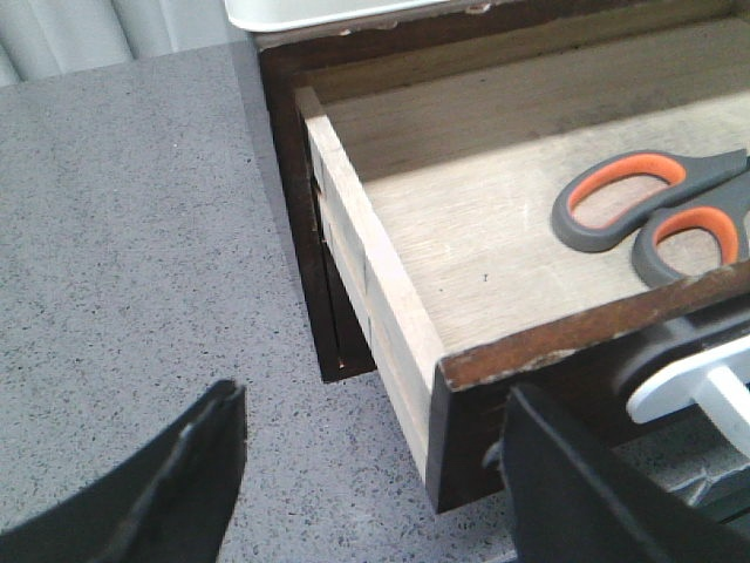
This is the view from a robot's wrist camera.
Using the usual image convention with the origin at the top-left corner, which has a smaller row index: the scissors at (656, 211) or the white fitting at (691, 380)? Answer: the scissors
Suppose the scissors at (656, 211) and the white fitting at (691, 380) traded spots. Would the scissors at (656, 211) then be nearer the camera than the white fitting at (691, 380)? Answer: yes
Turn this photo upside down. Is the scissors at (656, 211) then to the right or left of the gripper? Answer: left
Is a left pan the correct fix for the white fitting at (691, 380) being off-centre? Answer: no
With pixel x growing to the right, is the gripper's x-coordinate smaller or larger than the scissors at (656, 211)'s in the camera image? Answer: smaller
